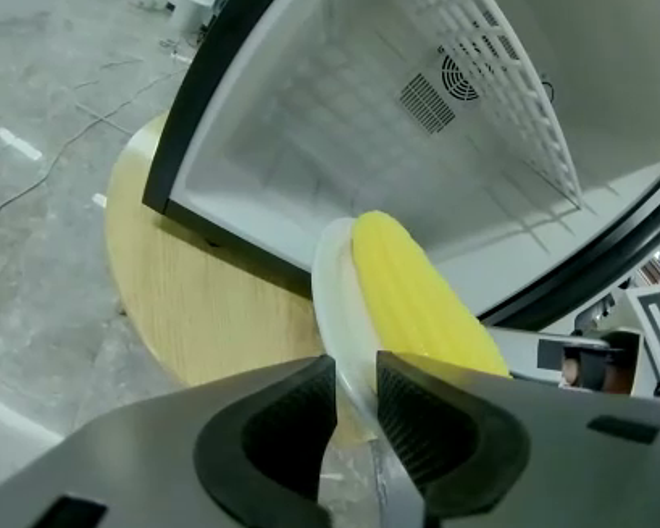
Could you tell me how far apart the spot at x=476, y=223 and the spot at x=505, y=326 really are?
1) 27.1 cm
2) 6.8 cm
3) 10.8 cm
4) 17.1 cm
4) 17.1 cm

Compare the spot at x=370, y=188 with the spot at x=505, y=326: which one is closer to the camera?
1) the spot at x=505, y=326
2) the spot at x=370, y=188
1) the spot at x=505, y=326

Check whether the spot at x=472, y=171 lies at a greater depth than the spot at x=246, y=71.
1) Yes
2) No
1) Yes

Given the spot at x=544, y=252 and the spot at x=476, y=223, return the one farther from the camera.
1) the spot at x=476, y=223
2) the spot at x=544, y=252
1) the spot at x=476, y=223

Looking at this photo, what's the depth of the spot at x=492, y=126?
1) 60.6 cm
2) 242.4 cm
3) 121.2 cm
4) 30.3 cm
4) 30.3 cm

